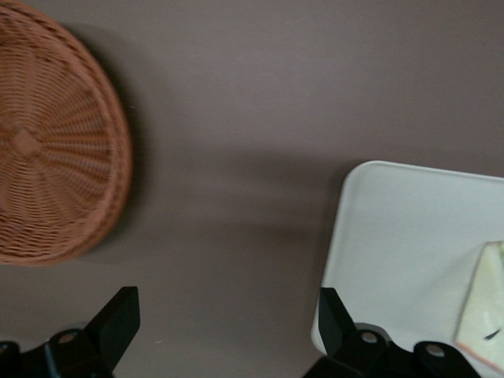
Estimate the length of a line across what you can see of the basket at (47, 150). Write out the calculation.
Physical size ≈ 24.9 cm
Opposite edges: (66, 29), (66, 259)
Apparent size = 259 - 29 = 230 px
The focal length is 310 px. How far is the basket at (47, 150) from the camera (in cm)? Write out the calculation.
Distance = focal length · physical size / apparent size = 310 · 24.9 / 230 = 33.6 cm
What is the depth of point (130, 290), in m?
0.141
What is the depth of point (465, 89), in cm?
31.5
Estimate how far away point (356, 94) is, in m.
0.328
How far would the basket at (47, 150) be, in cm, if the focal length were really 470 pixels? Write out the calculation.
Distance = focal length · physical size / apparent size = 470 · 24.9 / 230 = 50.9 cm
